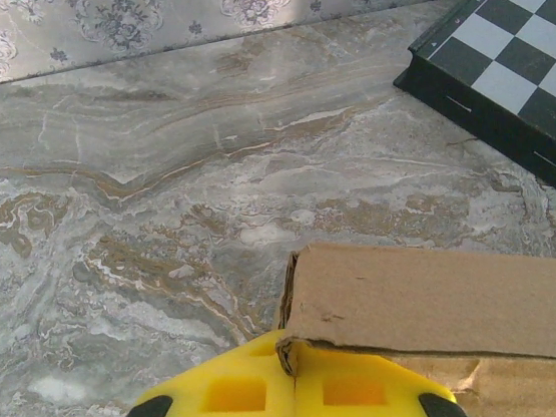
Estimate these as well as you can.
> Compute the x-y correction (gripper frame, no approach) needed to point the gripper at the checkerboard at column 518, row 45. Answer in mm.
right: 191 / up: 52
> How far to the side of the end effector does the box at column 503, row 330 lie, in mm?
right: 42
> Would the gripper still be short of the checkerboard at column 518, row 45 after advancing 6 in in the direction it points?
yes
